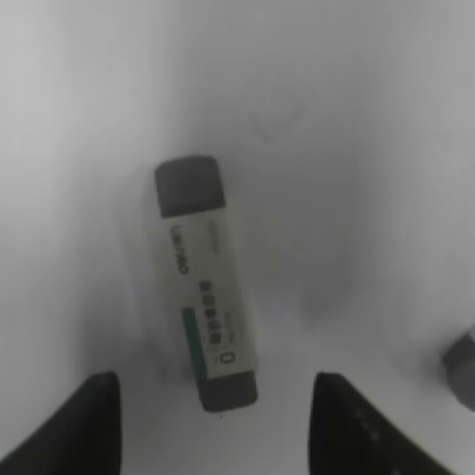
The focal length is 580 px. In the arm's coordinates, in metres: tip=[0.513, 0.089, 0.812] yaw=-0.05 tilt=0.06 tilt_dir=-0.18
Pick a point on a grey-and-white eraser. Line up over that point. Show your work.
Grey-and-white eraser: at (205, 283)
Spot straight below the gripper: (205, 350)
Error right in the image ≈ 0.000 m
Error up in the image ≈ 0.018 m
Image right, in the arm's axes = (cos(yaw), sin(yaw)) = (cos(-0.05), sin(-0.05)) = (0.999, -0.050)
Image up, in the arm's axes = (-sin(yaw), cos(yaw)) = (0.050, 0.999)
Move = error right · image right + error up · image up = 0.000 · (0.999, -0.050) + 0.018 · (0.050, 0.999) = (0.001, 0.018) m
Goal = tip + move = (0.513, 0.089) + (0.001, 0.018) = (0.514, 0.107) m
Length of the move = √(0.001² + 0.018²) = 0.018 m
Already lined up (within 0.02 m)? 0.018 < 0.02, so yes
